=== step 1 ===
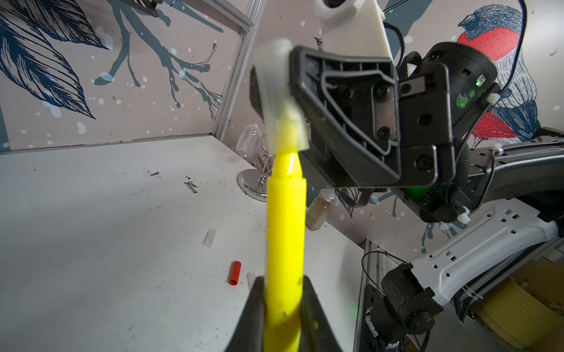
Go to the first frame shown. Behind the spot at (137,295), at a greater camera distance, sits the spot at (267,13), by 15.9 in.
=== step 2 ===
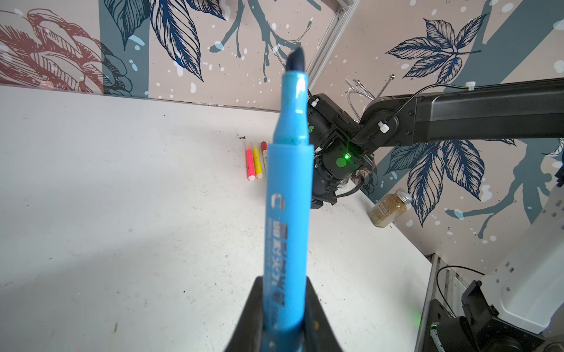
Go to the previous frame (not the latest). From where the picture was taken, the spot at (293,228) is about 2.6 in away.
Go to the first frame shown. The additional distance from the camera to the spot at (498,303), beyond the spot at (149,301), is 9.7 in.
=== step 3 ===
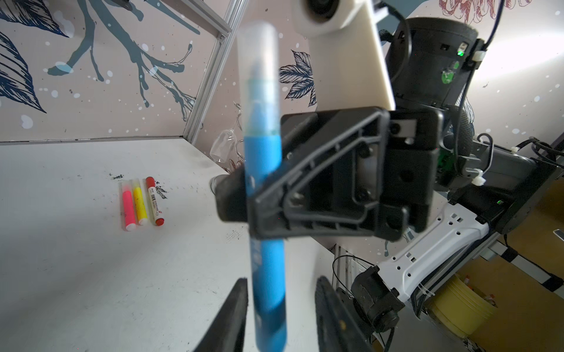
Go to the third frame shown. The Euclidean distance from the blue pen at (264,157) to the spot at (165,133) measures 32.2 in.
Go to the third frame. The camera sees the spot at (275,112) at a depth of 2.9 in.
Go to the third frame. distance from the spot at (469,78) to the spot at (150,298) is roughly 18.0 in
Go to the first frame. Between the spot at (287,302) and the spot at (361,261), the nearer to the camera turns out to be the spot at (287,302).
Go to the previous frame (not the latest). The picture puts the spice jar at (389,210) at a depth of 21.6 in.
